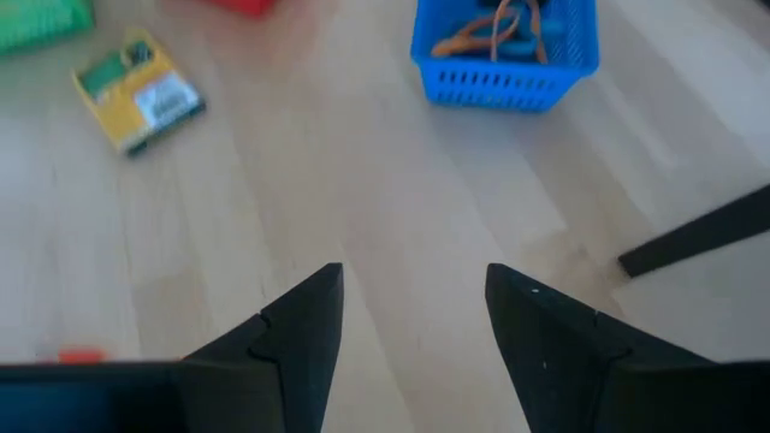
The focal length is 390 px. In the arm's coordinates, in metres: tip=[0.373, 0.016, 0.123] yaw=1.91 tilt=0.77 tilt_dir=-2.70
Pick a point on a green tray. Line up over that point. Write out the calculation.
Green tray: pixel (36, 19)
Spot straight below the gripper: (423, 335)
Gap right in the image ≈ -0.315 m
Gap up in the image ≈ 0.254 m
Image right, in the arm's axes = (cos(yaw), sin(yaw)) = (cos(1.91), sin(1.91)) = (-0.333, 0.943)
Image up, in the arm's axes = (-sin(yaw), cos(yaw)) = (-0.943, -0.333)
Move = gap right * image right + gap up * image up = -0.315 * (-0.333, 0.943) + 0.254 * (-0.943, -0.333) = (-0.135, -0.382) m
Target = tip + move = (0.373, 0.016) + (-0.135, -0.382) = (0.238, -0.366) m
Length of the move = sqrt((-0.135)^2 + (-0.382)^2) = 0.405 m
Lined up before the move (within 0.02 m)? 0.405 >= 0.02, so no
